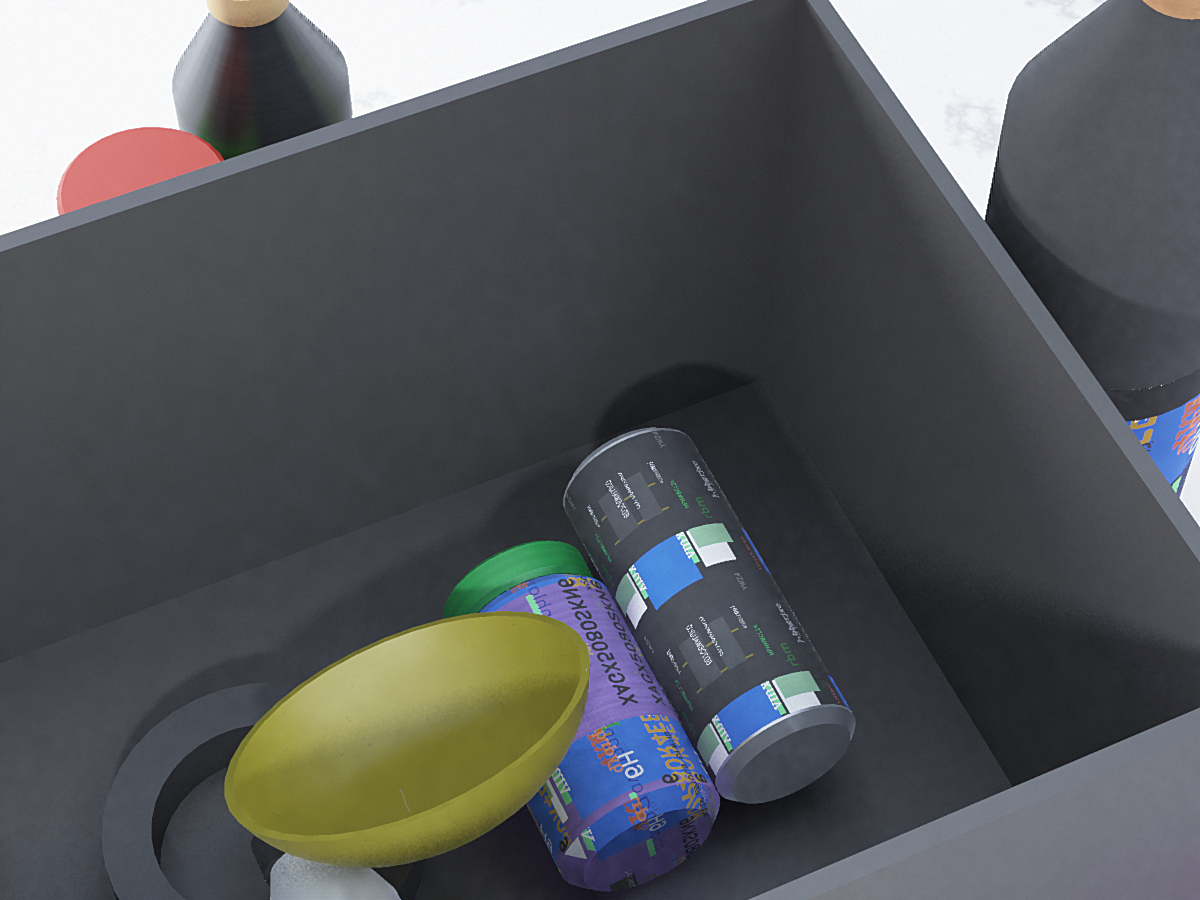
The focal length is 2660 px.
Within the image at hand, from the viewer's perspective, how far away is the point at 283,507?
3.213 feet

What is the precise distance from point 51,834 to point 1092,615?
0.372m

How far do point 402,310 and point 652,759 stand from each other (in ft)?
0.579

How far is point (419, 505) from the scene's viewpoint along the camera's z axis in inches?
40.05

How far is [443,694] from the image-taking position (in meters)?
0.907

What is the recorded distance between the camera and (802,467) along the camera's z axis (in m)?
1.029

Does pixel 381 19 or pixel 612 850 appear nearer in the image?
pixel 612 850

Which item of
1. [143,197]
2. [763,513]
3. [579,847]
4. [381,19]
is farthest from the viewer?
[381,19]

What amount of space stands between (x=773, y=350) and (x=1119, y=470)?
0.270 m

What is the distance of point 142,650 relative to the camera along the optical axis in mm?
981

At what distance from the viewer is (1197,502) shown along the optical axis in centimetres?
102.4

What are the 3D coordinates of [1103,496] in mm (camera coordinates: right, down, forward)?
(150, 14, 792)

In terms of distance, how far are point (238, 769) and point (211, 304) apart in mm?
152

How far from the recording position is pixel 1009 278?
2.643 feet

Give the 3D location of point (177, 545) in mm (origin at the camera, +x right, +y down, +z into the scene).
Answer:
(-154, 35, 969)

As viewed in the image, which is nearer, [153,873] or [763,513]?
[153,873]

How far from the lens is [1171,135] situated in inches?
30.87
